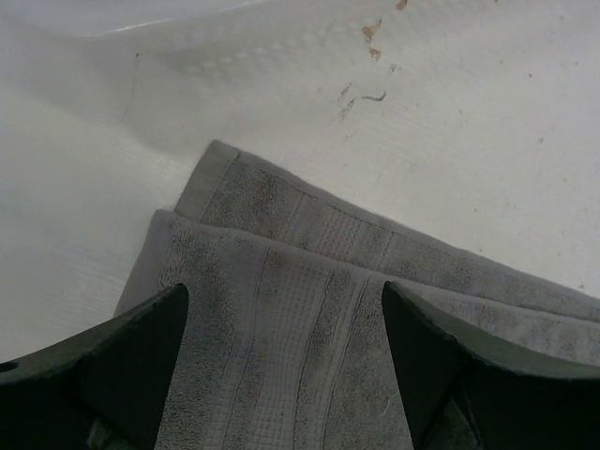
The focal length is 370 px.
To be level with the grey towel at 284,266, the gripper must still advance 4.9 centimetres.
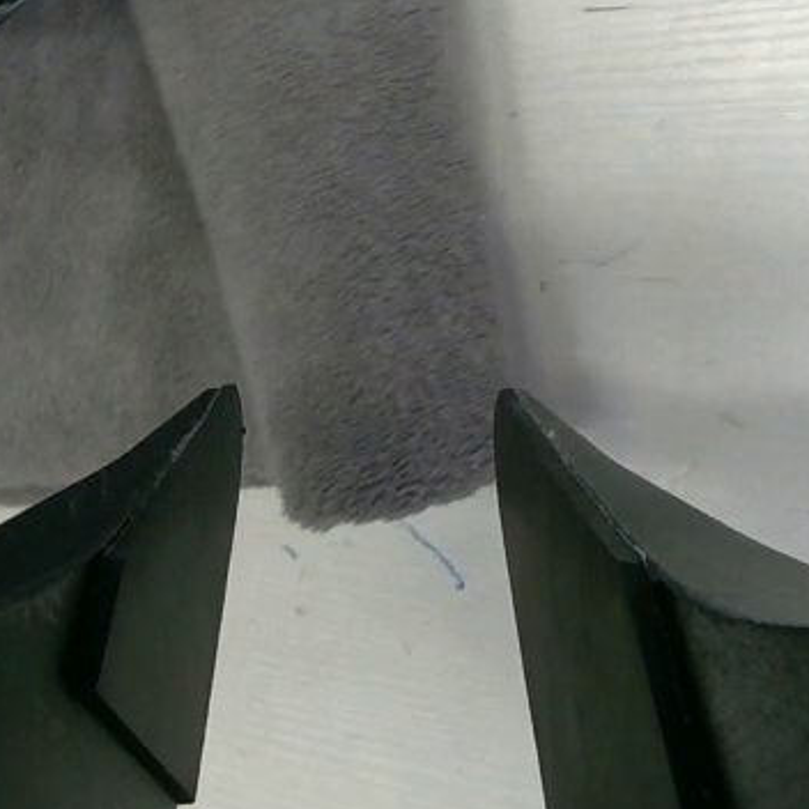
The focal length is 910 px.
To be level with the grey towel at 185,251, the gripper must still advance 7.7 centimetres.
